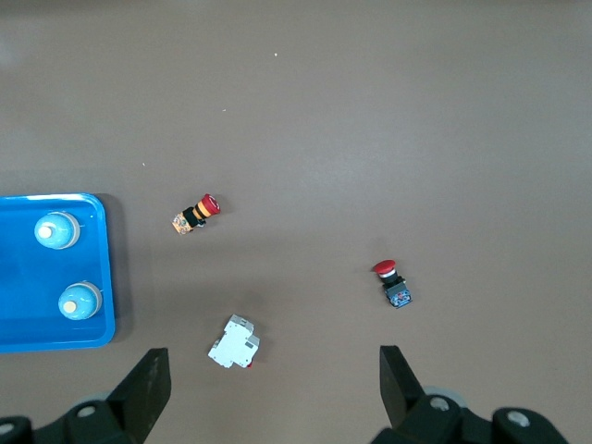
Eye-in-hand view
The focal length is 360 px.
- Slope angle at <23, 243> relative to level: 0 degrees
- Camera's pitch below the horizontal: 86 degrees
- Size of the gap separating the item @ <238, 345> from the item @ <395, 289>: 228 millimeters
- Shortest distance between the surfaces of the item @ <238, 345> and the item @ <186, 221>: 161 millimeters
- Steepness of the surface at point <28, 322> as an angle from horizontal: 3 degrees
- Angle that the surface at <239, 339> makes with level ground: 3 degrees
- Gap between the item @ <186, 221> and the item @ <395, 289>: 281 millimeters
